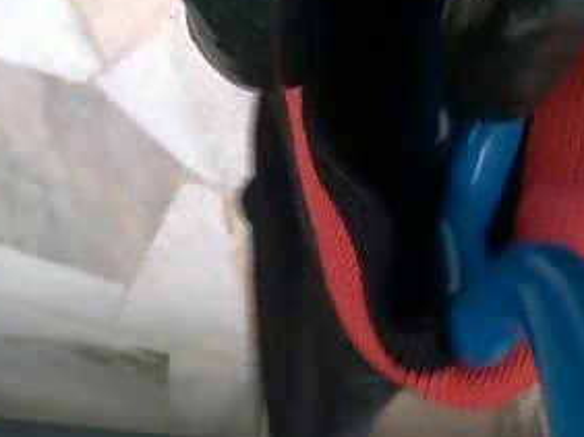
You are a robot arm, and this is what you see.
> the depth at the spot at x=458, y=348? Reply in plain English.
The depth is 9.7 centimetres.
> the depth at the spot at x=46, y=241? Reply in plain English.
The depth is 108.8 centimetres.
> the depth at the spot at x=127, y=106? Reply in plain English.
The depth is 97.0 centimetres.
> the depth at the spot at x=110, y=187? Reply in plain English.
The depth is 103.5 centimetres.
